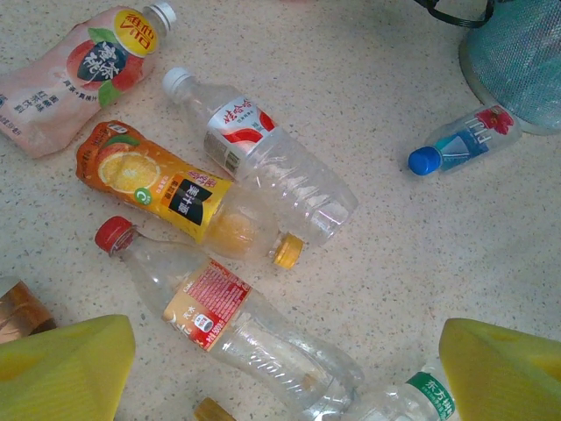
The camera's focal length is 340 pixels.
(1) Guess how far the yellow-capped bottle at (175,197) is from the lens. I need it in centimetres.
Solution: 28.0 centimetres
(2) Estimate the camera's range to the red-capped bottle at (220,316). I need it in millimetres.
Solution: 251 millimetres
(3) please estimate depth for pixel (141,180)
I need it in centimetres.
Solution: 27.9 centimetres
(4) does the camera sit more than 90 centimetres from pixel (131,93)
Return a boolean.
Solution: False
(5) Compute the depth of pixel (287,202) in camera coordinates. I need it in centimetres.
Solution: 31.0 centimetres
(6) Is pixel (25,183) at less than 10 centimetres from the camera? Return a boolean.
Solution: False
